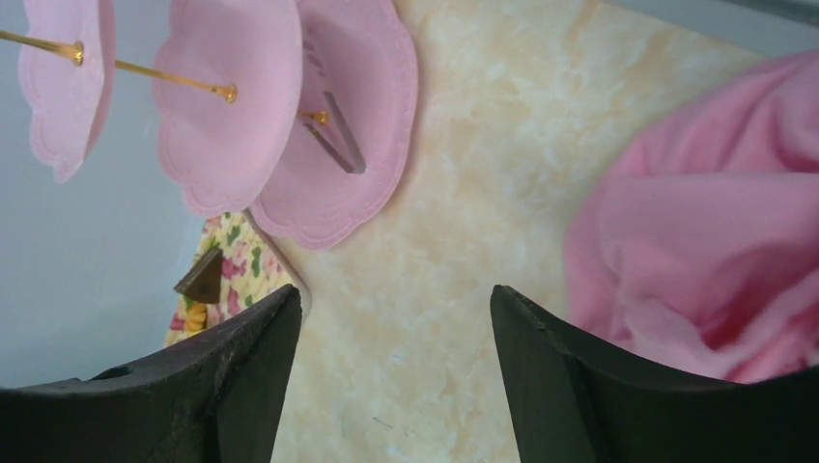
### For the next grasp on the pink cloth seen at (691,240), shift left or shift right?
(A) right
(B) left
(A)

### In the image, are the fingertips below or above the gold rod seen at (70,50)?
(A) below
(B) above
(A)

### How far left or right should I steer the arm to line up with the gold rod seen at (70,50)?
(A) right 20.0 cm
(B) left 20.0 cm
(B)

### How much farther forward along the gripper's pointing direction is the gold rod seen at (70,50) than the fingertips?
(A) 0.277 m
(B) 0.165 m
(B)

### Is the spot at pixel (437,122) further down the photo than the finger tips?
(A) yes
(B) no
(B)

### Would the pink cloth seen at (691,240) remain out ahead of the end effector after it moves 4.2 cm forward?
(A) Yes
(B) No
(B)

